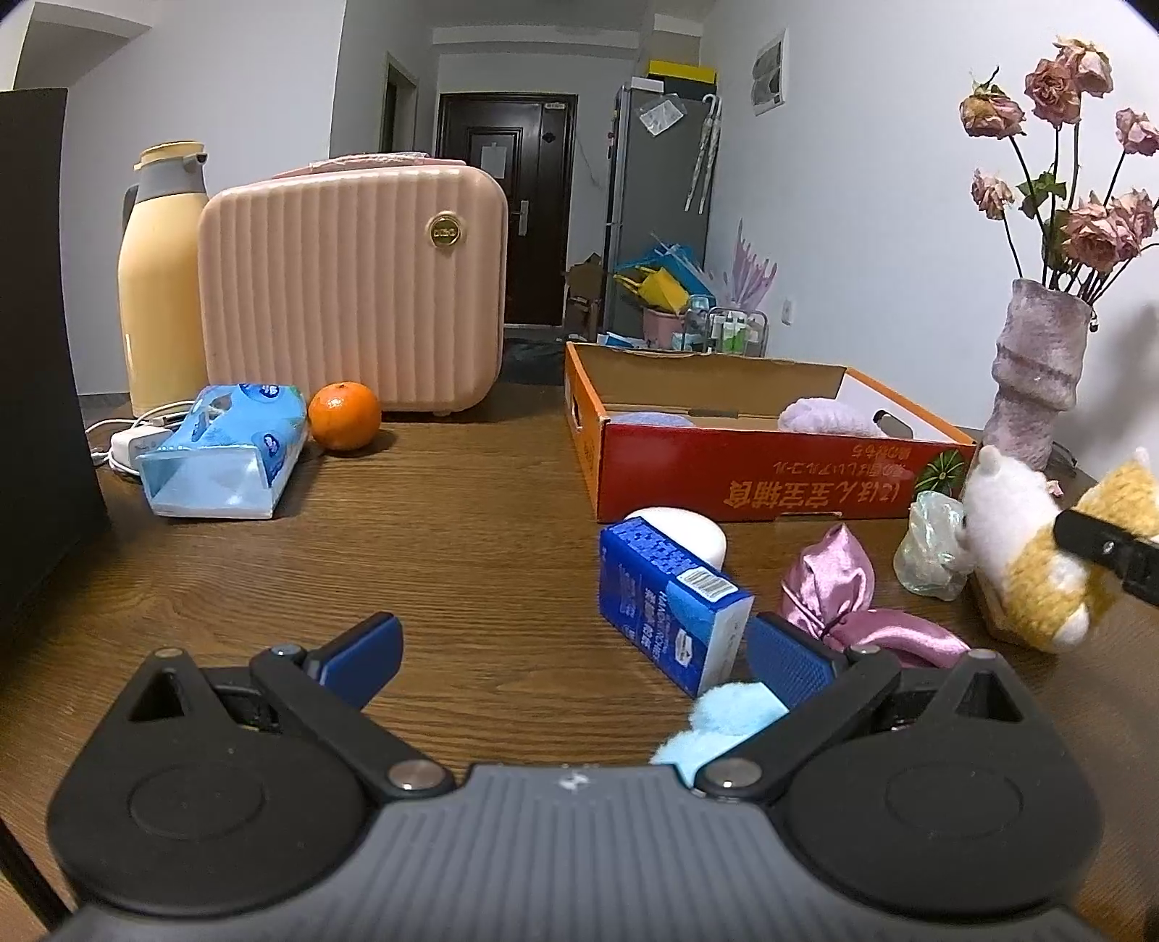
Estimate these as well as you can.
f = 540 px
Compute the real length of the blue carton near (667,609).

Around 0.084 meters, longest side.

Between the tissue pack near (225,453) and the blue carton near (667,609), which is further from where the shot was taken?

Farther: the tissue pack

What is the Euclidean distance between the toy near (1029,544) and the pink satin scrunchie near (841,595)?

~0.104 meters

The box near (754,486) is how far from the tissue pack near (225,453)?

0.354 meters or so.

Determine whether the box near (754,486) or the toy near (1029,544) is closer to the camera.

That would be the toy.

